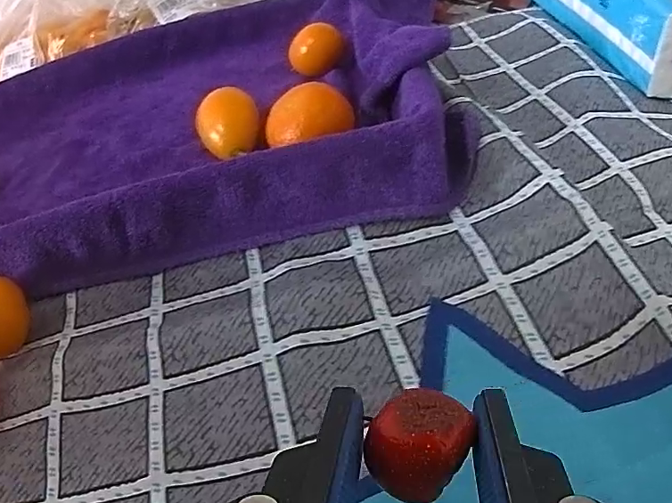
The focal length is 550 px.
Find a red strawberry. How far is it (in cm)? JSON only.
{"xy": [417, 442], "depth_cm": 10.6}
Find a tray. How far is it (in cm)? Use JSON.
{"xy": [194, 220], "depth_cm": 20.3}
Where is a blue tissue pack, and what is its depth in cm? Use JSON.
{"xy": [640, 25], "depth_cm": 26.4}
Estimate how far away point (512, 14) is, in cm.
34.7
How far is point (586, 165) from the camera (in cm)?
23.6
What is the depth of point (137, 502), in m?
0.14
